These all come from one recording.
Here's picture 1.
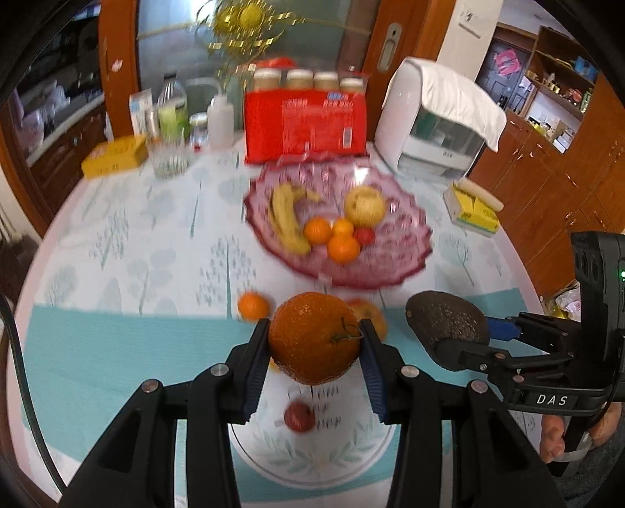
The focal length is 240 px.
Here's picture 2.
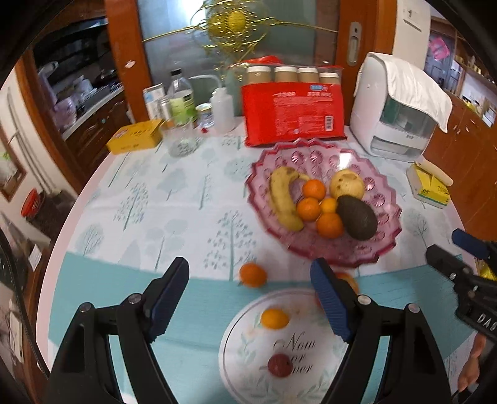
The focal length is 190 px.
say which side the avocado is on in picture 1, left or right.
right
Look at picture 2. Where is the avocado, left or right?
right
